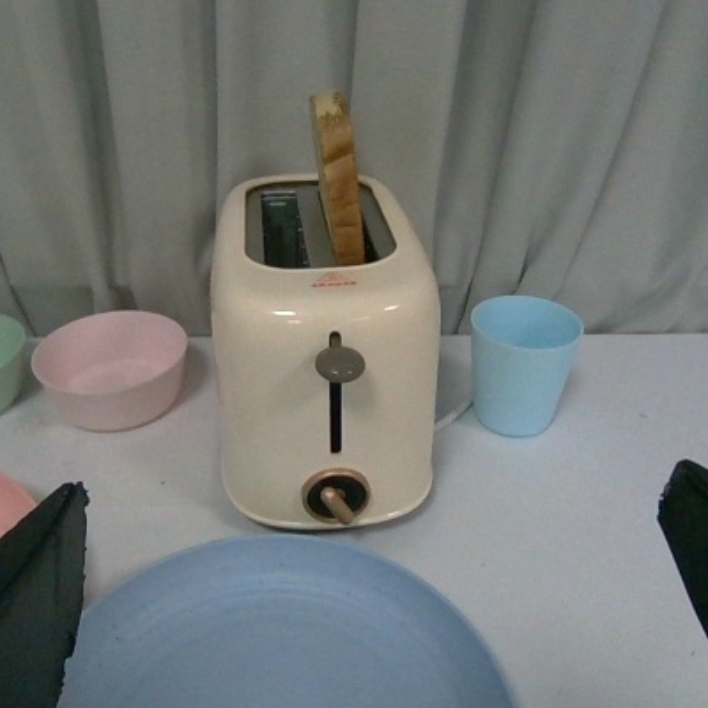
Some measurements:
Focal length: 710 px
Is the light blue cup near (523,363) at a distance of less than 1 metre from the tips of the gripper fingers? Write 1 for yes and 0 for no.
1
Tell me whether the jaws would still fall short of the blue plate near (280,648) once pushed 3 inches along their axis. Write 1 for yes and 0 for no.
1
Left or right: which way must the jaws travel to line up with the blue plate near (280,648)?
I'd say left.
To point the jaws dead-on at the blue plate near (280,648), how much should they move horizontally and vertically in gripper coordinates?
Go 0.5 inches to the left and 9.9 inches down.
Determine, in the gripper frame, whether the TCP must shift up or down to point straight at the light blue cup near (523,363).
Go down.
